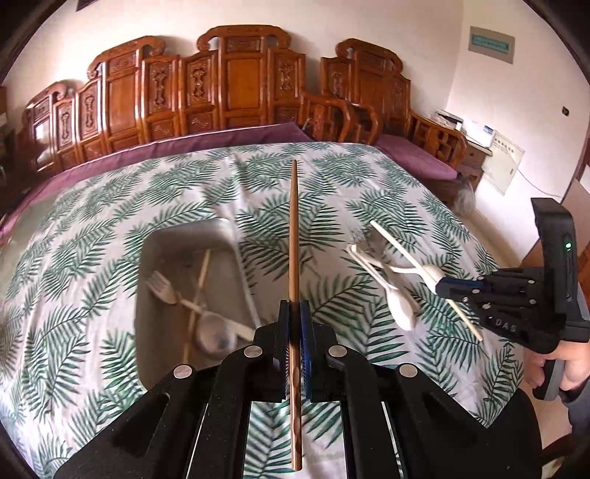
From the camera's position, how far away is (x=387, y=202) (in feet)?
1.49

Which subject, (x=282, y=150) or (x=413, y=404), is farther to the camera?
(x=282, y=150)

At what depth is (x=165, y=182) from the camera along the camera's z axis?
17.10 inches

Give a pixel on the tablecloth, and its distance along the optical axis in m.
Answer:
(184,206), 0.379 m

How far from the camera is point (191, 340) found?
0.21m

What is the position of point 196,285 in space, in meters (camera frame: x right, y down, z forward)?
(-0.123, 0.044, 0.265)

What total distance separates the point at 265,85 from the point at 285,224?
106.6 cm

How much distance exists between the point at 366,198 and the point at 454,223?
23.1 cm

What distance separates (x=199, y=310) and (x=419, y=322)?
0.905 feet

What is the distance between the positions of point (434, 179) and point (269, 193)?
0.95m

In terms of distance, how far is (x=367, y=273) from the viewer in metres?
0.31

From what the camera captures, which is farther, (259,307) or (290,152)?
(290,152)

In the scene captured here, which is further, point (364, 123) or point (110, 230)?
point (364, 123)

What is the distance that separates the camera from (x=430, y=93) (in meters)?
1.24

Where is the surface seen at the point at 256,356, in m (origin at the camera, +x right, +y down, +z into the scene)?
(-0.014, 0.039, 0.077)

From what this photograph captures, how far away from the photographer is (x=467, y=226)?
4.504ft

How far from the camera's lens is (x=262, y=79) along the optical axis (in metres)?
0.96

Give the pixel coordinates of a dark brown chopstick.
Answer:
(294,236)

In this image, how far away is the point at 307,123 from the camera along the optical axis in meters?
1.05
